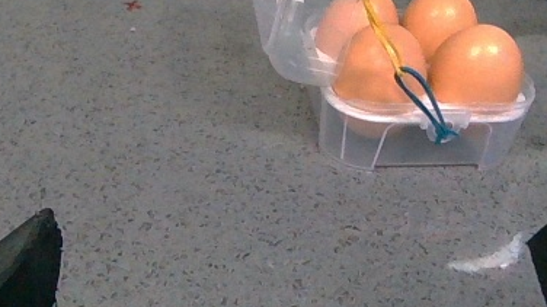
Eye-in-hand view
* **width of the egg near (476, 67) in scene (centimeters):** 4
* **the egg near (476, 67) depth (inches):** 10
